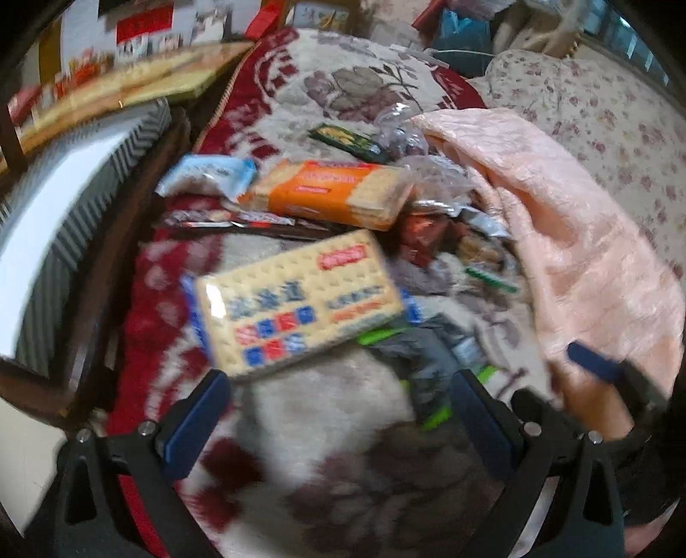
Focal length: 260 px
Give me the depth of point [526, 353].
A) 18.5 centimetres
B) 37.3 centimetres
A
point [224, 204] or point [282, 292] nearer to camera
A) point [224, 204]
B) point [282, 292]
B
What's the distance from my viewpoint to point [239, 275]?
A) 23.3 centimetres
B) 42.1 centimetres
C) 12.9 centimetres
C
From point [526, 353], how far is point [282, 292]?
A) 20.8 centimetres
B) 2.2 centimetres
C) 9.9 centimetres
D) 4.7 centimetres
A
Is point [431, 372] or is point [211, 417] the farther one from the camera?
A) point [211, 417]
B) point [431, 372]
B
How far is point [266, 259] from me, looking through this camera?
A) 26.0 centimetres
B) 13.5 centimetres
B
